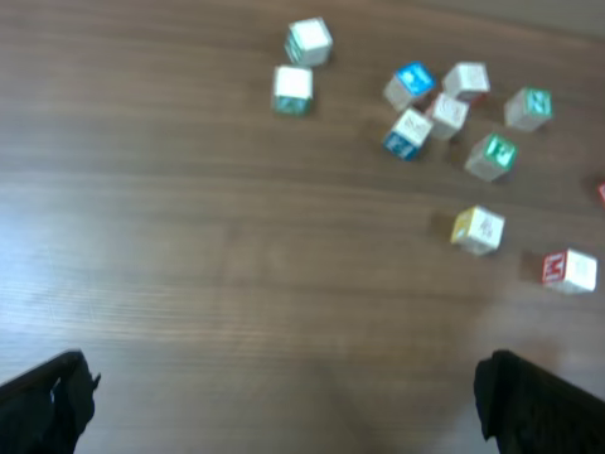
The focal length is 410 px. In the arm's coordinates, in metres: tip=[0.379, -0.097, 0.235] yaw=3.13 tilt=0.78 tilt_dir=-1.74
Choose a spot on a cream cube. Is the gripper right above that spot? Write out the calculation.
Cream cube: at (308, 44)
Where the gripper would land: (239, 362)
Offset right in the picture ~ 0.050 m
Offset up in the picture ~ 0.291 m
Picture right, in the arm's axes = (cos(yaw), sin(yaw)) = (cos(3.13), sin(3.13)) = (-1.000, 0.012)
Picture up, in the arm's axes = (-sin(yaw), cos(yaw)) = (-0.012, -1.000)
Move = offset right * picture right + offset up * picture up = 0.050 * (-1.000, 0.012) + 0.291 * (-0.012, -1.000) = (-0.053, -0.290) m
Target = tip + move = (0.379, -0.097) + (-0.053, -0.290) = (0.326, -0.387) m
Distance to move = sqrt((-0.053)**2 + (-0.290)**2) = 0.295 m
Lined up (within 0.02 m)? 0.295 >= 0.02, so no
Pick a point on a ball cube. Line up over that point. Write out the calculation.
Ball cube: at (493, 157)
Where the gripper would land: (239, 362)
Offset right in the picture ~ 0.231 m
Offset up in the picture ~ 0.189 m
Picture right, in the arm's axes = (cos(yaw), sin(yaw)) = (cos(3.13), sin(3.13)) = (-1.000, 0.012)
Picture up, in the arm's axes = (-sin(yaw), cos(yaw)) = (-0.012, -1.000)
Move = offset right * picture right + offset up * picture up = 0.231 * (-1.000, 0.012) + 0.189 * (-0.012, -1.000) = (-0.233, -0.186) m
Target = tip + move = (0.379, -0.097) + (-0.233, -0.186) = (0.146, -0.283) m
Distance to move = sqrt((-0.233)**2 + (-0.186)**2) = 0.298 m
Lined up to begin with (within 0.02 m)? 0.298 >= 0.02, so no
